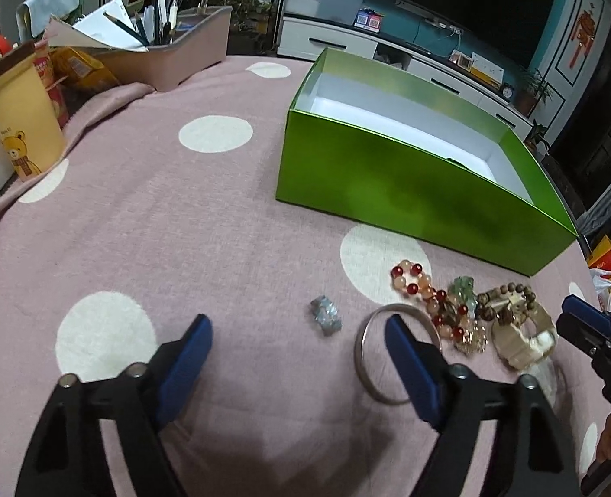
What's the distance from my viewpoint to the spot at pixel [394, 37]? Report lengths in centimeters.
133.7 cm.
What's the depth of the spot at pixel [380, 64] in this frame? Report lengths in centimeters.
25.3 cm.
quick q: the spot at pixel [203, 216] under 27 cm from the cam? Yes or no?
Yes.
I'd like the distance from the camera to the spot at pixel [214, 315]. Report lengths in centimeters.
13.8 cm.
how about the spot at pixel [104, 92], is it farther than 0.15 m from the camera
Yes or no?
Yes.
